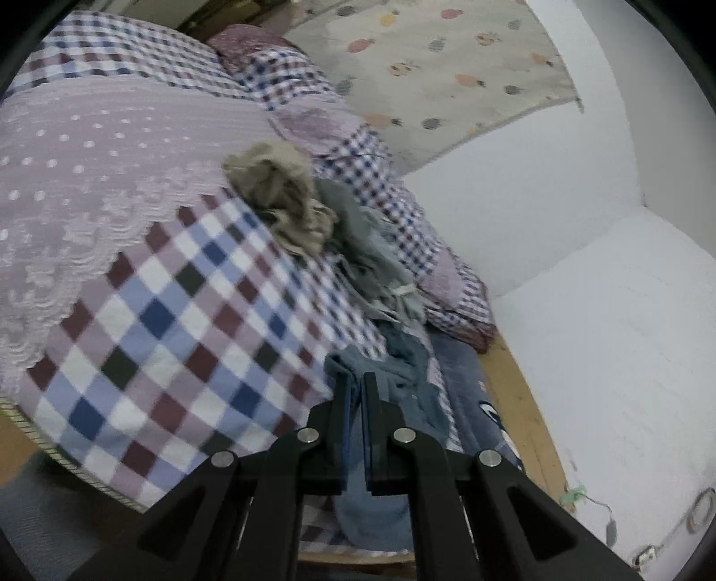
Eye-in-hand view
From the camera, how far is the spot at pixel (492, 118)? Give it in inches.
44 in.
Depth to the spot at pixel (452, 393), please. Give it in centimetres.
111 cm.
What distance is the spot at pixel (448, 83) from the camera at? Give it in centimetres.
101 cm.
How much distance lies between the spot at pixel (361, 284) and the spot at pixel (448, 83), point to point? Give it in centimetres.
132 cm.
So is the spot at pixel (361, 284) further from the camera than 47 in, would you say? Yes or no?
No.
